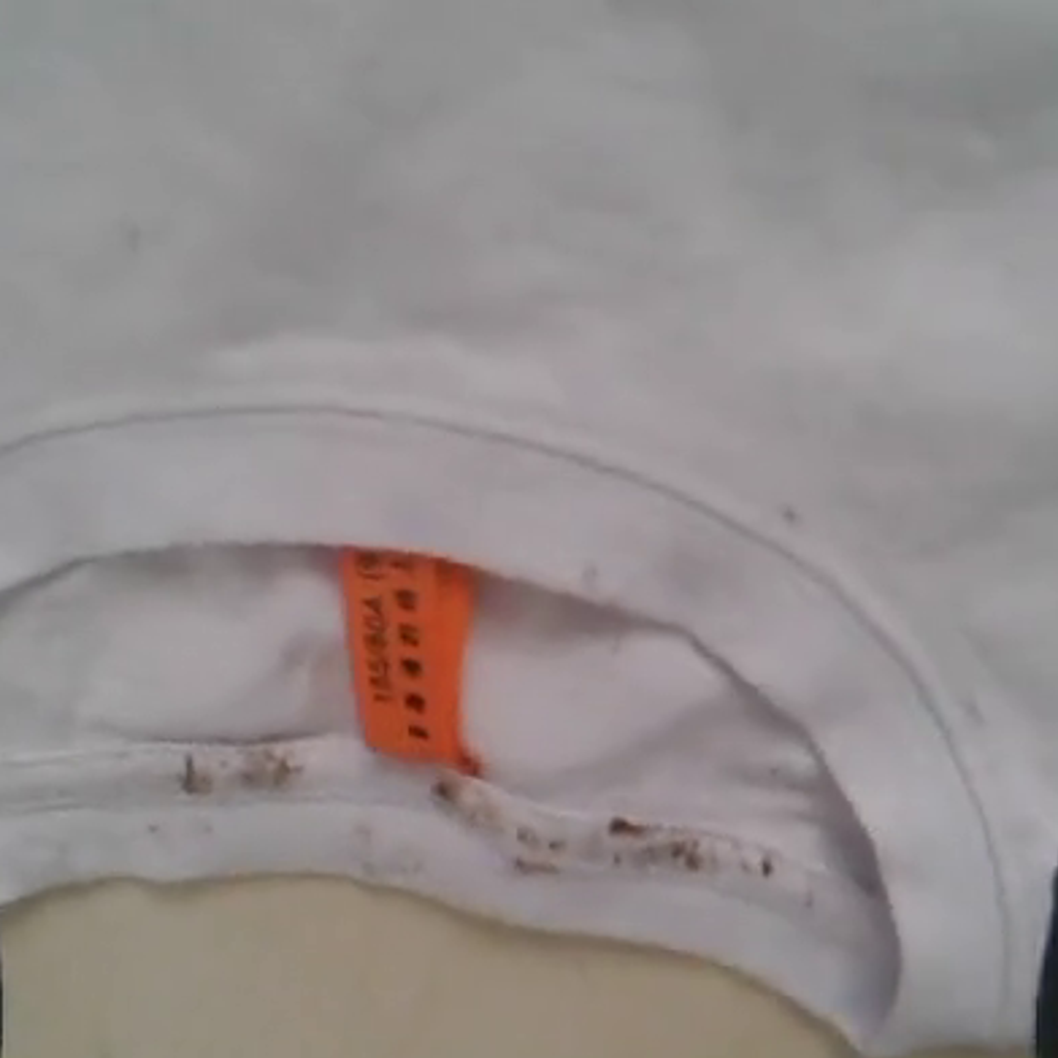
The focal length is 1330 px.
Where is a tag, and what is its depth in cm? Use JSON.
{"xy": [412, 658], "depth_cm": 18.6}
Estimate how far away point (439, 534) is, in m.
0.18
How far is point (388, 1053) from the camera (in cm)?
23.3
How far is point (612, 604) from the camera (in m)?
0.19
